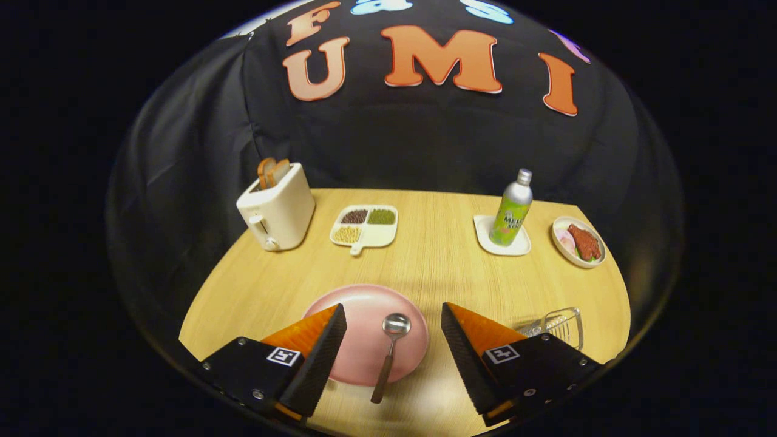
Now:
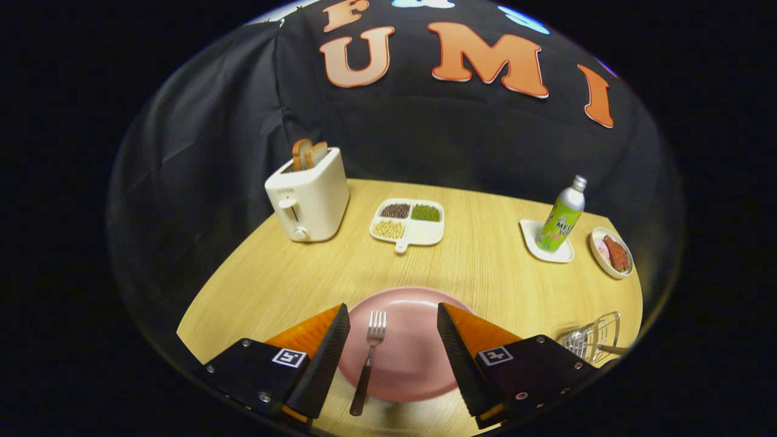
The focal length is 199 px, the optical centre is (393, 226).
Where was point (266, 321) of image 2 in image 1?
[249, 321]
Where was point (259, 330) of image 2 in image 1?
[243, 329]
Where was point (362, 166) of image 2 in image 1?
[330, 174]
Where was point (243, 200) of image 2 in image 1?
[222, 215]
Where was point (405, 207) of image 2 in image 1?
[363, 213]
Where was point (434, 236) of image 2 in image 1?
[387, 238]
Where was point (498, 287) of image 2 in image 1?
[446, 282]
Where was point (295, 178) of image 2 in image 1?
[261, 196]
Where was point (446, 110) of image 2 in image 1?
[400, 116]
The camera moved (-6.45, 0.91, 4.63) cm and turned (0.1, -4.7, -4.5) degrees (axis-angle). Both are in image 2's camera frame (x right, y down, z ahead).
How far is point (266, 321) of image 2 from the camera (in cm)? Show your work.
Match in image 1: (249, 321)
Lens distortion: too large to triangulate
Depth by eye ≈ 25.1 cm
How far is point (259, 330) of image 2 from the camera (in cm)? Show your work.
Match in image 1: (243, 329)
Lens distortion: too large to triangulate
Depth by eye ≈ 23.4 cm
